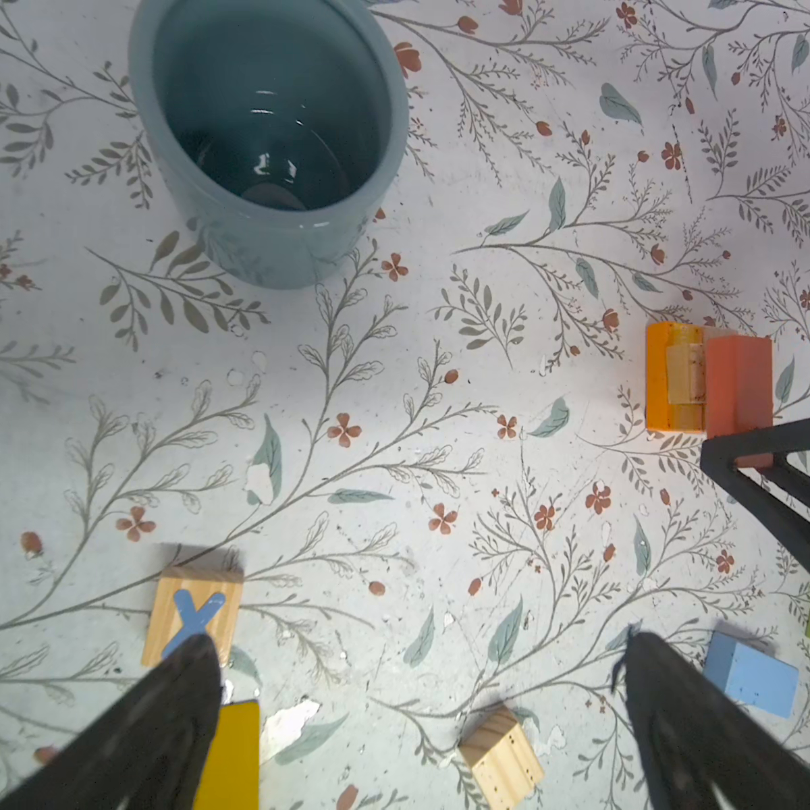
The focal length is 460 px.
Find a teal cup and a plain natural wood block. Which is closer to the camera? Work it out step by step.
Teal cup: at (270, 94), depth ≈ 18.1 cm
Plain natural wood block: at (499, 754), depth ≈ 21.2 cm
Depths: 18.1 < 21.2
Closer to the camera: teal cup
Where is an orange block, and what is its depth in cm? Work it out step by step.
Position in the image: (738, 356)
Edge pixels: (705, 386), (772, 386)
Size in pixels = 772 - 705 = 67 px
Real size ≈ 3.4 cm
Distance = focal length · real size / size in pixels = 460 · 3.4 / 67 = 23.3 cm
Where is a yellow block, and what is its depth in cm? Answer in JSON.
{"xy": [229, 780], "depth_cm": 17.0}
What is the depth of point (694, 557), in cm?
27.7
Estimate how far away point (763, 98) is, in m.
0.314
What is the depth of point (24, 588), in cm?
16.6
